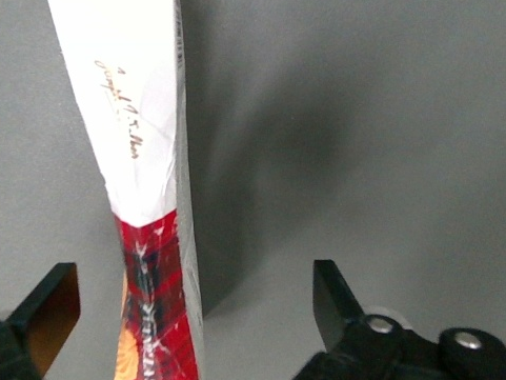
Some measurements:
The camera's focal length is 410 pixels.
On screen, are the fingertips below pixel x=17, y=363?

No.

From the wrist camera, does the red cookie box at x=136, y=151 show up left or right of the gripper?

Left.

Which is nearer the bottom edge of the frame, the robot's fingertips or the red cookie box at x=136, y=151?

The robot's fingertips.

